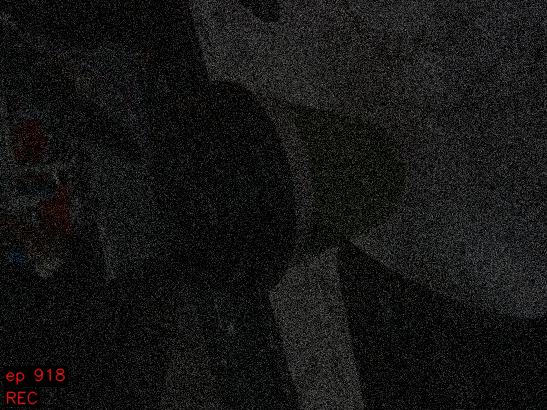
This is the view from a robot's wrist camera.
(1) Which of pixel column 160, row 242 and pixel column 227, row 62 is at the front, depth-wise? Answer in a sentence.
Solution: Out of pixel column 160, row 242 and pixel column 227, row 62, closest to the camera is pixel column 227, row 62.
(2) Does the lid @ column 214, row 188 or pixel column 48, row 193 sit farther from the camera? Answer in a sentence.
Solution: Seen from the camera, of the lid @ column 214, row 188 and pixel column 48, row 193 the further one is pixel column 48, row 193.
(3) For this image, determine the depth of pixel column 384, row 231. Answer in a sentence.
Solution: From where the picture was taken, pixel column 384, row 231 is about 21.0 centimetres away.
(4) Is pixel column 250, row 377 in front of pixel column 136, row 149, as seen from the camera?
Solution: no
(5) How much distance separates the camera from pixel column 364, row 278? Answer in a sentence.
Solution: Seen from the camera, pixel column 364, row 278 lies at a depth of 10.3 centimetres.
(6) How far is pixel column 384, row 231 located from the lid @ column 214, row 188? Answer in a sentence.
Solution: From pixel column 384, row 231 to the lid @ column 214, row 188 it is 13.5 centimetres.
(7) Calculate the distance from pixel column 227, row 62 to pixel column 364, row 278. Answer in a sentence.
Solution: Going straight from pixel column 227, row 62 to pixel column 364, row 278 covers 27.5 centimetres.
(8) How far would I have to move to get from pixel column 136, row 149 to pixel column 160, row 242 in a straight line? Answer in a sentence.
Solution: distance from pixel column 136, row 149 to pixel column 160, row 242 is roughly 43.2 centimetres
